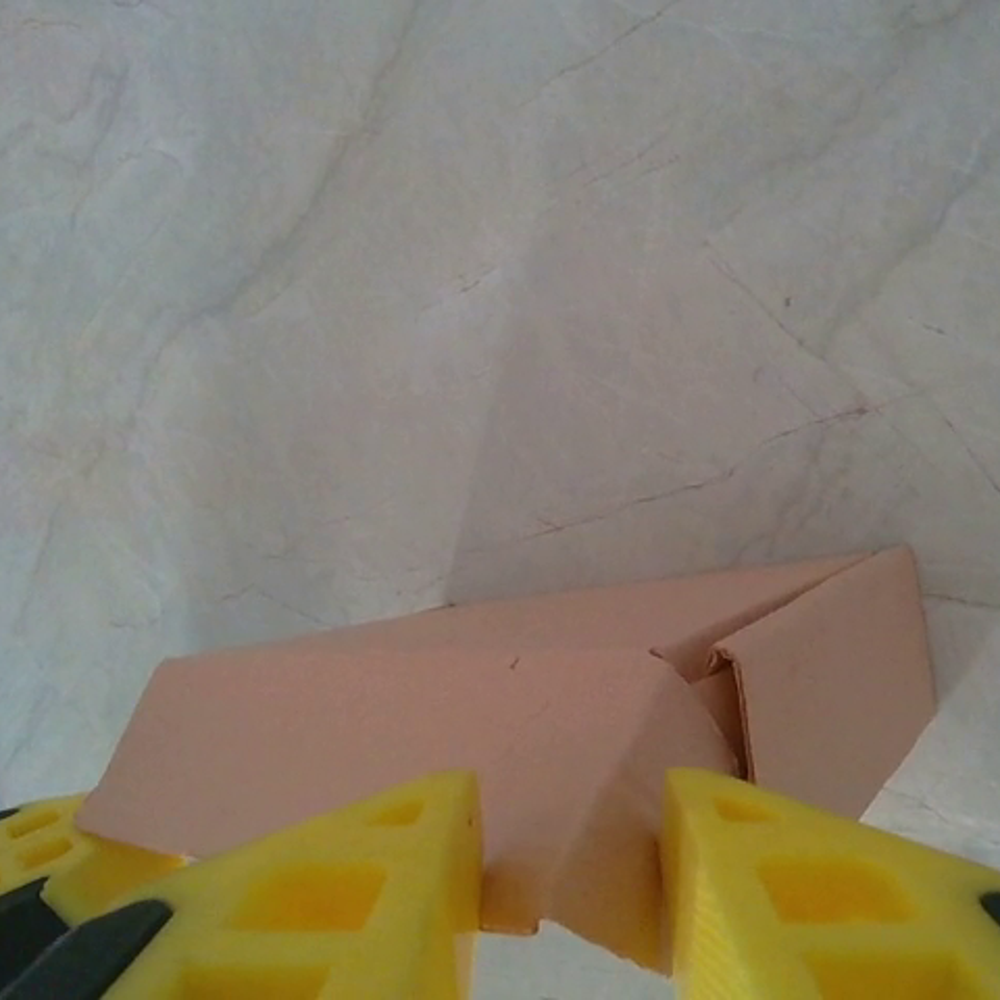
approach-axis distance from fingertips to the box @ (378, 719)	40 millimeters
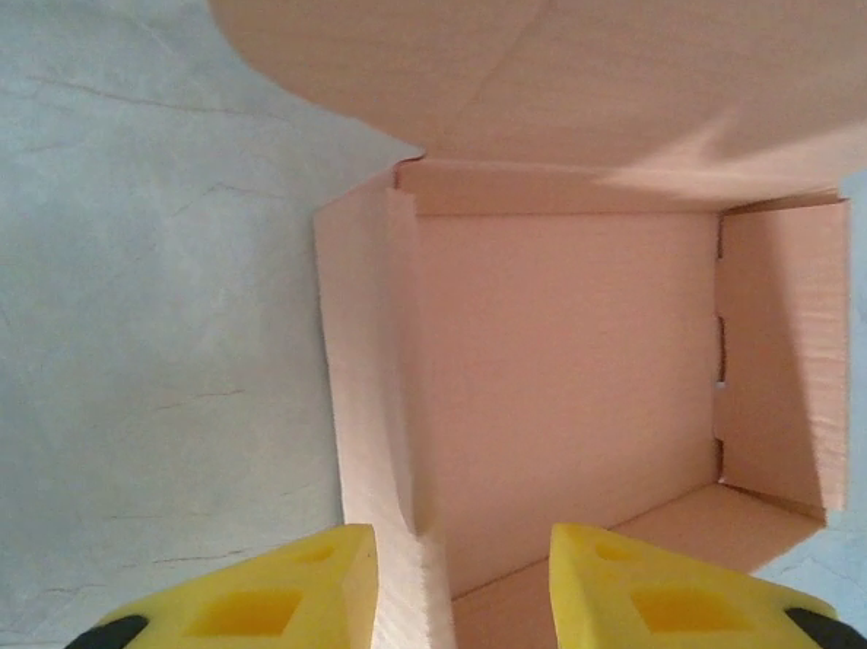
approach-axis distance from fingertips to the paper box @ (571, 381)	80 millimeters
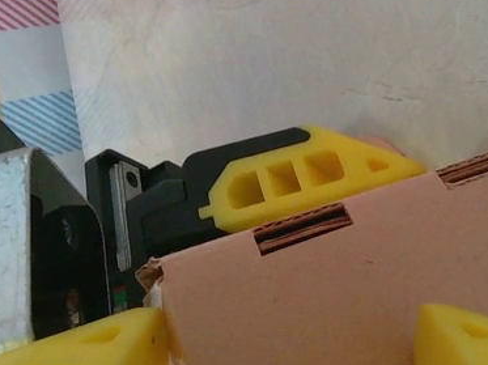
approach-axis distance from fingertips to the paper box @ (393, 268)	11 millimeters
